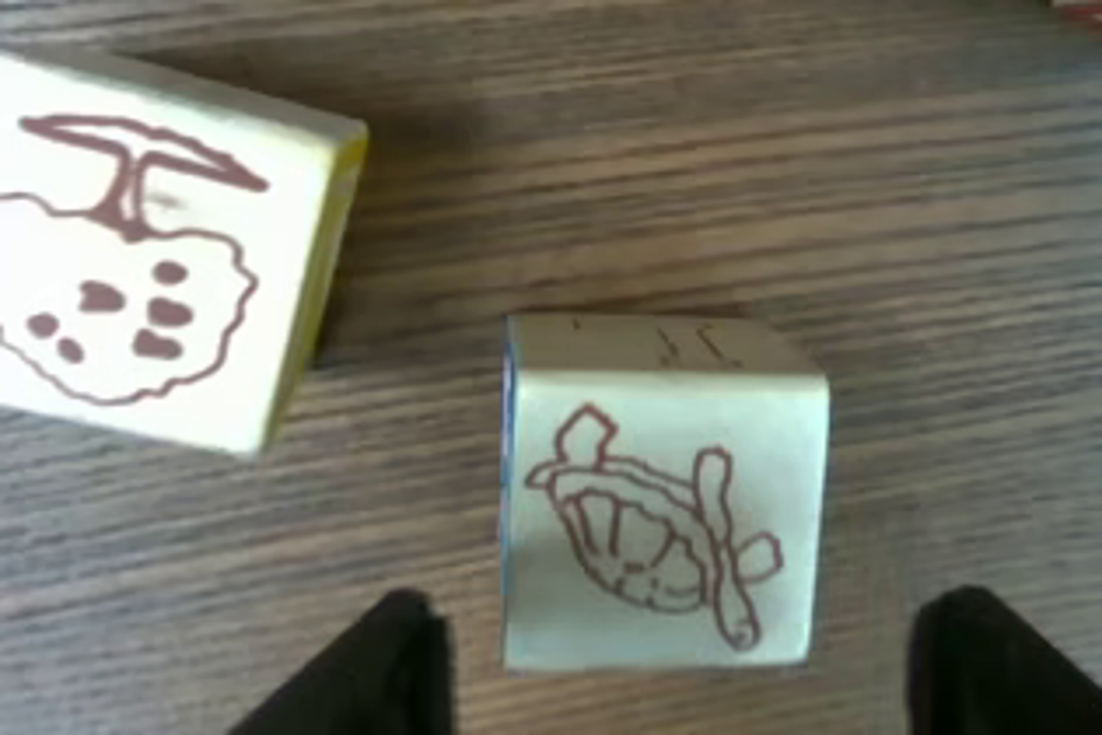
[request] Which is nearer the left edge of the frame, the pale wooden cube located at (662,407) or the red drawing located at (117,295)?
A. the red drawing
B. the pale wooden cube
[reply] A
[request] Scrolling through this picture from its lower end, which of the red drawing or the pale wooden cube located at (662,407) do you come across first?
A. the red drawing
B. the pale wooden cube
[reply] B
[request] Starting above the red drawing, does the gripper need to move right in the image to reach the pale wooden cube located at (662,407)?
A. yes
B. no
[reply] A
